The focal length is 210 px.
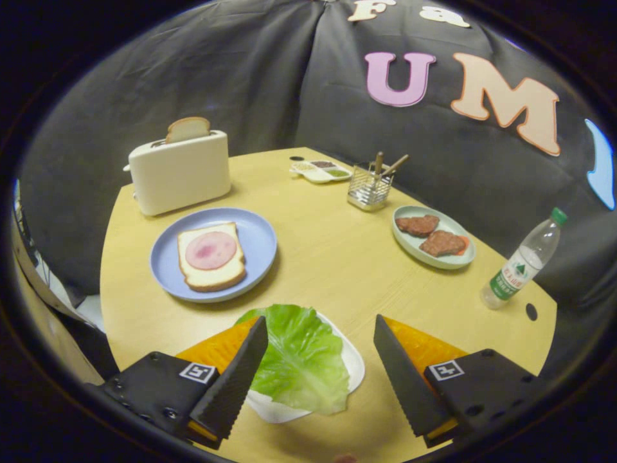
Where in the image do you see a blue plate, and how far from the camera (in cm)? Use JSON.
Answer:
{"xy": [253, 240], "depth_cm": 34.0}

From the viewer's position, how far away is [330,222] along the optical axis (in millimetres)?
426

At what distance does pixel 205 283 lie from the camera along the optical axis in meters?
0.252

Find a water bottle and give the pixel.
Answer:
[523, 261]

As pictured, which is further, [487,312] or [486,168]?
[486,168]

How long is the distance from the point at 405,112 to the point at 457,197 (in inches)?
13.82

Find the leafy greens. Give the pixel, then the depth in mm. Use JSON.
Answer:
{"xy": [300, 357], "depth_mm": 184}

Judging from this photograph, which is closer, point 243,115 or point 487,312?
point 487,312

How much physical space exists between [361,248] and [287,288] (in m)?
0.160

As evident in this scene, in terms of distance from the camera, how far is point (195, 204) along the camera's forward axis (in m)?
0.424

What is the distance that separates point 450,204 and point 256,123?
34.57 inches

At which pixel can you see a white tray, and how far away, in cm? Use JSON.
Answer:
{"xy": [352, 369], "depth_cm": 17.8}

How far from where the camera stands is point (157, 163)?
301mm

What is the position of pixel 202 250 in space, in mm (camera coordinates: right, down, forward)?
(-164, 32, 295)

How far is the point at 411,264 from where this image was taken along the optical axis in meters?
0.340

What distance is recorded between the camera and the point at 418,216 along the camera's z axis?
0.454 meters

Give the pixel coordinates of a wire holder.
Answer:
(367, 187)

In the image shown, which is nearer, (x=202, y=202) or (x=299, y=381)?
(x=299, y=381)

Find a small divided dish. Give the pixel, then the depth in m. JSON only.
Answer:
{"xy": [321, 170], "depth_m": 0.614}

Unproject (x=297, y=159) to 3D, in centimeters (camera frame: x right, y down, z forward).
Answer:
(-4.5, -30.2, 73.3)

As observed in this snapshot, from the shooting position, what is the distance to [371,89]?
1.842 feet

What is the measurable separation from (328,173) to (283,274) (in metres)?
0.407

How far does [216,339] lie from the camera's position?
0.328 feet
